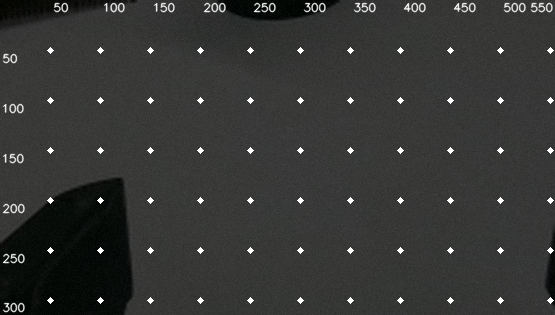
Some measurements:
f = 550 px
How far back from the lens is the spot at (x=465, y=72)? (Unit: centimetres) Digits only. 26.2
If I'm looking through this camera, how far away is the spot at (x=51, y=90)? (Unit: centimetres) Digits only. 28.6
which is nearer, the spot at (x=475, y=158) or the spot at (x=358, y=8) spot at (x=475, y=158)
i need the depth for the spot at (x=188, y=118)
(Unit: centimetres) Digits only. 25.8
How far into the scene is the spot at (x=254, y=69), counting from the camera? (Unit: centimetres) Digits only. 28.1
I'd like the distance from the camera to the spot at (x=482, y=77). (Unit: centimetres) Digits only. 25.9
